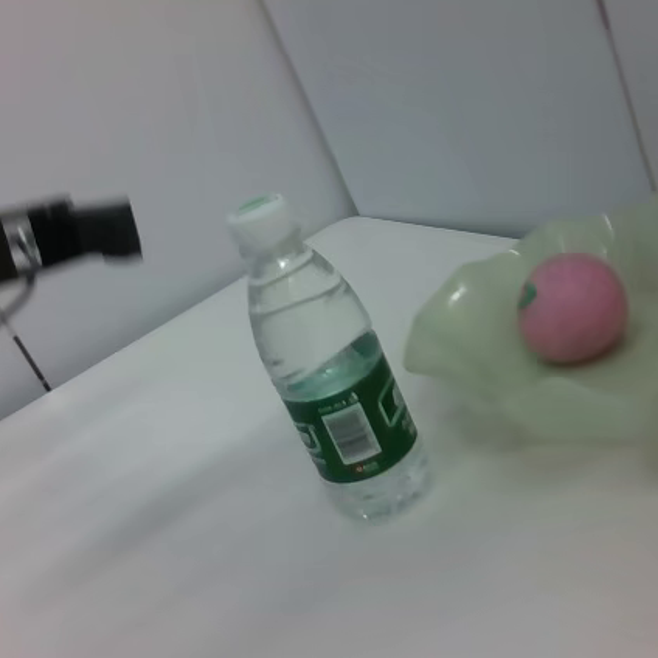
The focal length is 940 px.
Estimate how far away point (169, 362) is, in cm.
83.4
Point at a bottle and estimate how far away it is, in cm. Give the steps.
Location: (326, 365)
Edges: (248, 202), (398, 509)
Apparent size = √((398 - 248)² + (509 - 202)²) = 342 px
True size ≈ 18.0 cm
Depth = focal length × true size / apparent size = 940 × 18.0 / 342 = 49.5 cm
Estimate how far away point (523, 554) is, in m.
0.439
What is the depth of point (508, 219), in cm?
78.4
